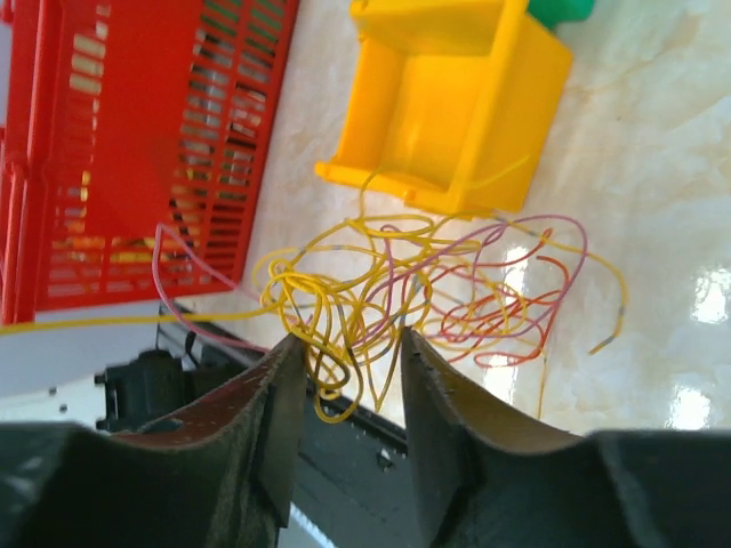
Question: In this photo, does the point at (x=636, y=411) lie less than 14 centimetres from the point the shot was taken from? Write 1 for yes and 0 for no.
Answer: 0

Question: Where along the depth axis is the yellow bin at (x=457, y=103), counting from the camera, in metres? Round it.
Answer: 0.33

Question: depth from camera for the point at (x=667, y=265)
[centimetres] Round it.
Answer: 23

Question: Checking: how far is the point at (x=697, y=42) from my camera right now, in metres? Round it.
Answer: 0.23

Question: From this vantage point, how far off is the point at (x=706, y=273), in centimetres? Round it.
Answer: 22

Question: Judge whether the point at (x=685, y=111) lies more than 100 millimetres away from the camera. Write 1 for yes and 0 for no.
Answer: 1

